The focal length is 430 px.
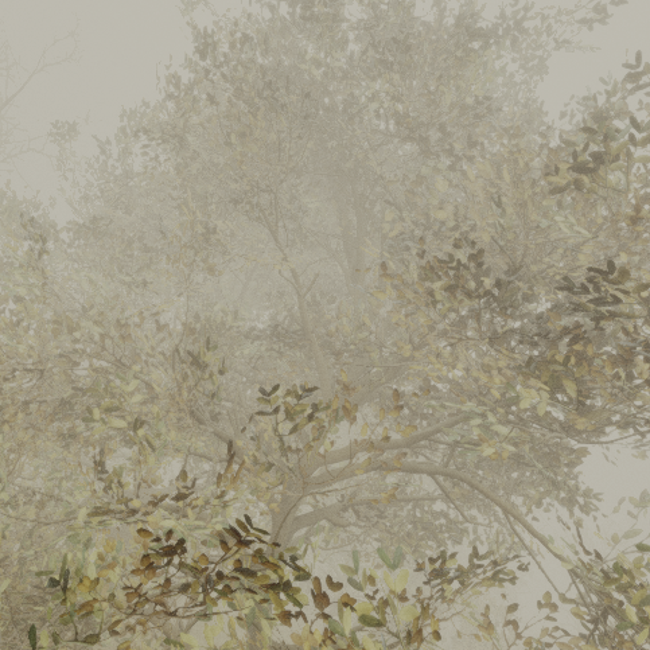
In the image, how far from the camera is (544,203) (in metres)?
5.65

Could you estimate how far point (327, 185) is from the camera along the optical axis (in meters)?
10.6

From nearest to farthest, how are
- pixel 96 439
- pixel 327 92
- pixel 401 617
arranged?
pixel 401 617 → pixel 96 439 → pixel 327 92

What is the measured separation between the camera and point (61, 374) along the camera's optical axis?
6557 mm

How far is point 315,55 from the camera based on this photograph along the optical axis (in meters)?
6.51

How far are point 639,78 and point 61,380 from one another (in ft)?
28.8

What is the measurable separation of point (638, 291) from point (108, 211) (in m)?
9.53

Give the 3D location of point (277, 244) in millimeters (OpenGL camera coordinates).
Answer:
(-866, 1459, -7703)

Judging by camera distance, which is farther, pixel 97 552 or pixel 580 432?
pixel 580 432

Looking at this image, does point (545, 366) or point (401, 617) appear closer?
point (401, 617)

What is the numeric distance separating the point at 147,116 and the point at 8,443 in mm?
6412

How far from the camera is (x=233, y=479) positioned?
434 centimetres

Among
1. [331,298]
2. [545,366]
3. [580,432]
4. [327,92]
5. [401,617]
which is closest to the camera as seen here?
[401,617]

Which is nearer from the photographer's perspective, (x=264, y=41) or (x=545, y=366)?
(x=545, y=366)

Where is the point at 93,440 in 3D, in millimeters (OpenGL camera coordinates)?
(-3752, -1873, -6679)

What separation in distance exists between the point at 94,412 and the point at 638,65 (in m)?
7.19

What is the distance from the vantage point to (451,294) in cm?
479

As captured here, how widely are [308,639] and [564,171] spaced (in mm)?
4585

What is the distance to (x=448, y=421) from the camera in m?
6.51

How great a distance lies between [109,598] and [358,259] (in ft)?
23.3

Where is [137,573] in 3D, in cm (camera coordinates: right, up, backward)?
(-124, -165, -277)

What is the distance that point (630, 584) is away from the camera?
11.3 ft

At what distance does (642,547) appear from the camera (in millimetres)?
3446
